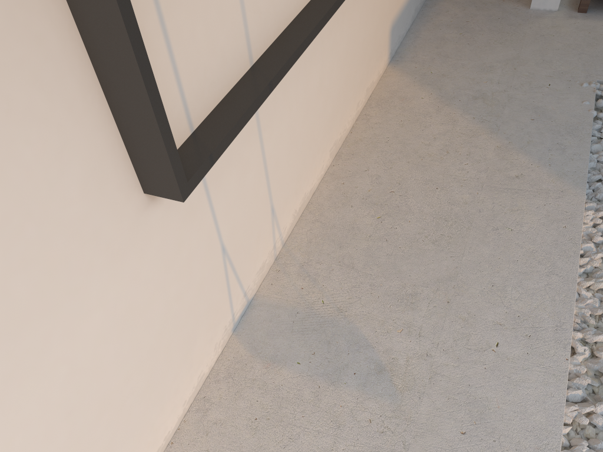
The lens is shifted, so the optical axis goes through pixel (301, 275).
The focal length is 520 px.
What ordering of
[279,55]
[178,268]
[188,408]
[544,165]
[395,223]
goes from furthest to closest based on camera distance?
[544,165], [395,223], [188,408], [279,55], [178,268]

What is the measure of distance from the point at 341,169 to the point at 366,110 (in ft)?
1.60

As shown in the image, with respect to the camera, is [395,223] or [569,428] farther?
[395,223]

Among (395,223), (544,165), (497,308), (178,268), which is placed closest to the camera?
(178,268)

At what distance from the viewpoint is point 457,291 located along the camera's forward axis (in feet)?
6.13

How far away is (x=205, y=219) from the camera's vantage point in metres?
1.46

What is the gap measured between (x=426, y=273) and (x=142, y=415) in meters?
1.11

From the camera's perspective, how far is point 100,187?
104 cm

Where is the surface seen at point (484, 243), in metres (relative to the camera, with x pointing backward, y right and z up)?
(-2.01, 0.71, 0.12)

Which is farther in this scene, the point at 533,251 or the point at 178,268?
the point at 533,251

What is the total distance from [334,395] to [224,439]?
0.36 meters

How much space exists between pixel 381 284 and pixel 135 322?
96 cm

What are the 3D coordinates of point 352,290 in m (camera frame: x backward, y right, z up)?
(-1.91, 0.19, -0.06)

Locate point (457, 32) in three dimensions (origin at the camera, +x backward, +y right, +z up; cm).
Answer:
(-314, 95, 147)

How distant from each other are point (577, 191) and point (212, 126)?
1.62 m

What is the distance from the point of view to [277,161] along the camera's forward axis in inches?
72.1

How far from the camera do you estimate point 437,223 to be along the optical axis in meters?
2.10

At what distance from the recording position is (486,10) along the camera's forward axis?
3.30m

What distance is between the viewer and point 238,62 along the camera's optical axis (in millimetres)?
1383

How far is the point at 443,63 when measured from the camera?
2917 mm

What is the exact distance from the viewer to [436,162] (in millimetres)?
2353

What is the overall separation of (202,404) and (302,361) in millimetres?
349

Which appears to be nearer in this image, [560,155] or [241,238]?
[241,238]
